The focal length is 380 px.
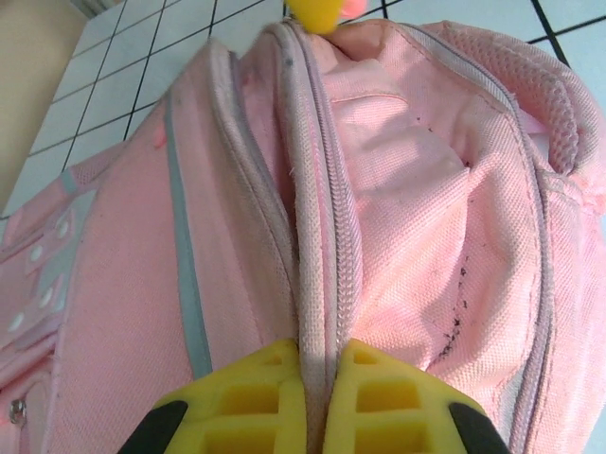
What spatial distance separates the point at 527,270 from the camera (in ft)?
0.331

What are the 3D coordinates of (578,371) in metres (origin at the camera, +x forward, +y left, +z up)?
(0.106, -0.079, -0.041)

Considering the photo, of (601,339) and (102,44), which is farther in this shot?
(102,44)

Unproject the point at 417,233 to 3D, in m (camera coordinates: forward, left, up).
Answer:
(0.102, -0.031, -0.001)

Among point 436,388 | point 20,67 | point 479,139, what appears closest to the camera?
point 436,388

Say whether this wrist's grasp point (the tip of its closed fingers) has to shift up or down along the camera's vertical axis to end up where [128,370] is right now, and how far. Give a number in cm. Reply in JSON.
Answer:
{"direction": "down", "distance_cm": 2.6}

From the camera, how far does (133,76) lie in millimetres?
481

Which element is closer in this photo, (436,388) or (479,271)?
(436,388)

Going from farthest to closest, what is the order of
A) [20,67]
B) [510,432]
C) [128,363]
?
[20,67]
[128,363]
[510,432]

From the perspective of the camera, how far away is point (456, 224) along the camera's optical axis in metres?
0.109

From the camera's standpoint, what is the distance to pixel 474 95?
136 mm

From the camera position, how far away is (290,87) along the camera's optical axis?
0.393ft

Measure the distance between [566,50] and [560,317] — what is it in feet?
0.685

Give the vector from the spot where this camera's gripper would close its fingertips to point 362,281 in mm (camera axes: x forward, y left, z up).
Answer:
(0, -14, 21)

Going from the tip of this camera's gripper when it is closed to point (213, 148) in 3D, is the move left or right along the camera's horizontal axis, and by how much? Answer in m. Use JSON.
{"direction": "left", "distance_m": 0.035}

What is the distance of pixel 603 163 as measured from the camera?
0.122 meters

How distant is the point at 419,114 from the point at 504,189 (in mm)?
49

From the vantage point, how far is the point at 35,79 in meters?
0.565

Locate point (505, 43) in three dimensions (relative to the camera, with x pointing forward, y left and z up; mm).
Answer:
(150, -83, 75)

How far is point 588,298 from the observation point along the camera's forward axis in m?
0.113

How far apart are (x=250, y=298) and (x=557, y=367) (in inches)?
3.51

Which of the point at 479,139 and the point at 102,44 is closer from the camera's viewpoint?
the point at 479,139

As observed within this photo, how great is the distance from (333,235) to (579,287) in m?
0.078

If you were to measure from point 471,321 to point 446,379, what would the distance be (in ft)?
0.056

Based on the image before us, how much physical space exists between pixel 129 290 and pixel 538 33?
0.971ft

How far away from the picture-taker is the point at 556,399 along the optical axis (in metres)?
0.102

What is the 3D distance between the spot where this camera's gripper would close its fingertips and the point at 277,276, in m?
0.024
